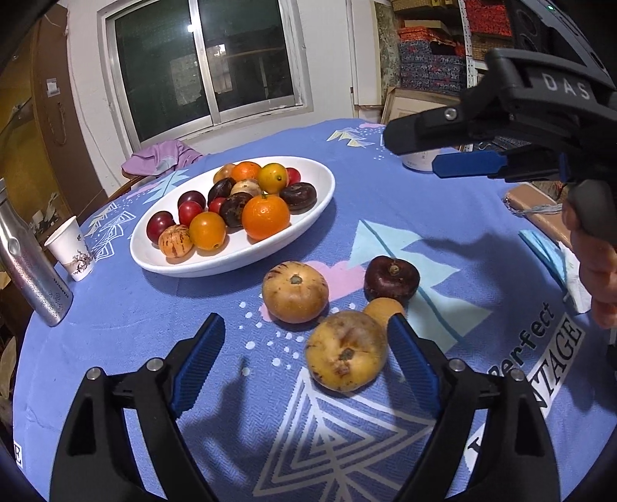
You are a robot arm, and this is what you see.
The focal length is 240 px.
The surface at [469, 246] sits 19.5 cm from the camera.
From where the picture was taken, the surface at [127, 285] is about 21.9 cm away.
The photo places the surface at [270, 205] at a depth of 20.8 cm.
The z-distance from the camera to the surface at [407, 156] is 33.3 cm.
Looking through the camera, the surface at [438, 249] is about 20.1 cm away.
